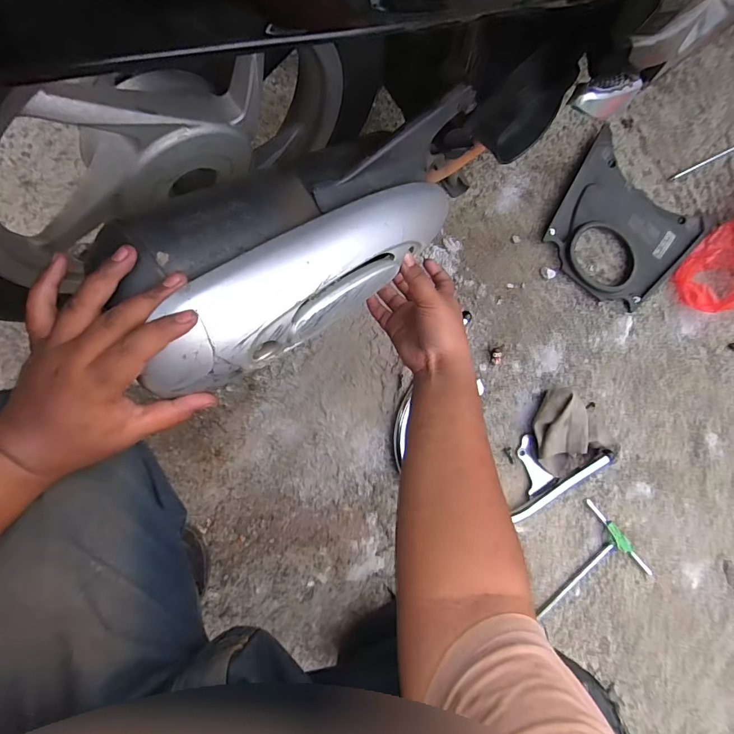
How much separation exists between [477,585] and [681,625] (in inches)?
28.38

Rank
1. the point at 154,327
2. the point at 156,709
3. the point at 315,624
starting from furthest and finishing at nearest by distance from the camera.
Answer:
1. the point at 315,624
2. the point at 156,709
3. the point at 154,327

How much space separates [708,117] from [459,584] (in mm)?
958

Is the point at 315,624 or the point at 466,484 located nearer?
the point at 466,484

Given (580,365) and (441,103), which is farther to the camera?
(580,365)

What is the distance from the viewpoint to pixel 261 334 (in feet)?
1.076

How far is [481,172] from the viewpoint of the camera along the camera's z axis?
75.0cm

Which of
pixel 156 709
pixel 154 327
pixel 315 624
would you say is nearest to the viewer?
pixel 154 327

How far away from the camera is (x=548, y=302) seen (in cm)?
75.6

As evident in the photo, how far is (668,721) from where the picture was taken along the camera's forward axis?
29.93 inches

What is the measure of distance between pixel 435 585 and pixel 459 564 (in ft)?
0.082

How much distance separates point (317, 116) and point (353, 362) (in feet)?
1.216

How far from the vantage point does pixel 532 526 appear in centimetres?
74.1

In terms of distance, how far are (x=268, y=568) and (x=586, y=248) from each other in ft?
2.616

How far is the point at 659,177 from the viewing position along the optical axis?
0.773 meters

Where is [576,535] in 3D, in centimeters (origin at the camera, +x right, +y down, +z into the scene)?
(37.4, 30.1, 74.8)

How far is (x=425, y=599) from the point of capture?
32.7cm

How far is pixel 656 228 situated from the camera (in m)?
0.762

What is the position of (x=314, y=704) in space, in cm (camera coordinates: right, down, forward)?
(-4.4, 28.0, 34.6)

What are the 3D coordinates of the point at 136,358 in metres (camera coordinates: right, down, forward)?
(-0.152, -0.006, 0.276)

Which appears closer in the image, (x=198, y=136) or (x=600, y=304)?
(x=198, y=136)

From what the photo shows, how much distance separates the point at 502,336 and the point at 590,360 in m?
0.168

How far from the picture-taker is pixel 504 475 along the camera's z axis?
740mm
